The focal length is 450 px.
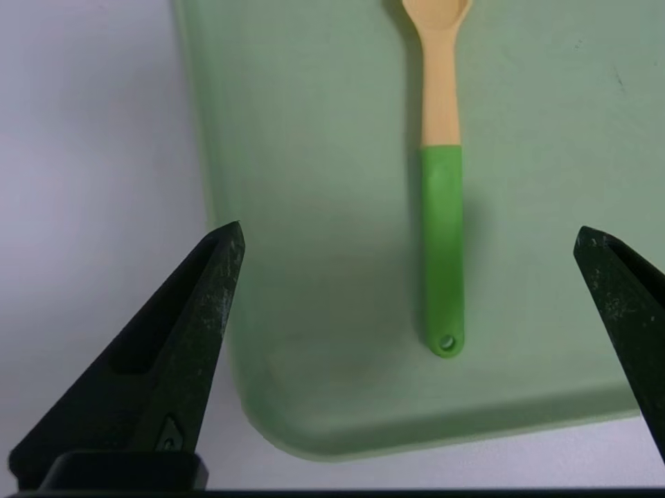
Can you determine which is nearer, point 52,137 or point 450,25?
point 450,25

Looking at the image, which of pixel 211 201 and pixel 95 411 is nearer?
pixel 95 411

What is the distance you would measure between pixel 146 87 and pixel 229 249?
9.7cm

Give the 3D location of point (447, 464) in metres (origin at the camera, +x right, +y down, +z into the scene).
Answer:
(0.045, 0.084, 0.169)

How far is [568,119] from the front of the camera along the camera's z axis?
16.1 cm

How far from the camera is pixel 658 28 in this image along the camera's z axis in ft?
0.518

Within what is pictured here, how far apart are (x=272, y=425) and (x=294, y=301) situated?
4.8 cm

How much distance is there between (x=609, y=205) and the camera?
16.1 centimetres

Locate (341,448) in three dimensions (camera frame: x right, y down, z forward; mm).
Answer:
(3, 75, 166)

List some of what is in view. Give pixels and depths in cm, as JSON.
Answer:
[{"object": "green tray", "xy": [623, 138], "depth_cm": 16.0}, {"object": "green handle", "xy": [441, 207], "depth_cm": 15.3}]

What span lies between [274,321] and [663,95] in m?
0.171

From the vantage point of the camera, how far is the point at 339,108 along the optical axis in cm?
16.7

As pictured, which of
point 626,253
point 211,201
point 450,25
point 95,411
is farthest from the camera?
point 211,201

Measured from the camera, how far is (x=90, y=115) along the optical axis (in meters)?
0.177

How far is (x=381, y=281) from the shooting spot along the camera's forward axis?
16.7cm

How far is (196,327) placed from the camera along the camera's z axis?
92mm

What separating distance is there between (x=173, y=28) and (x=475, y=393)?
0.180 meters

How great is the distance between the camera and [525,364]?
6.46 inches
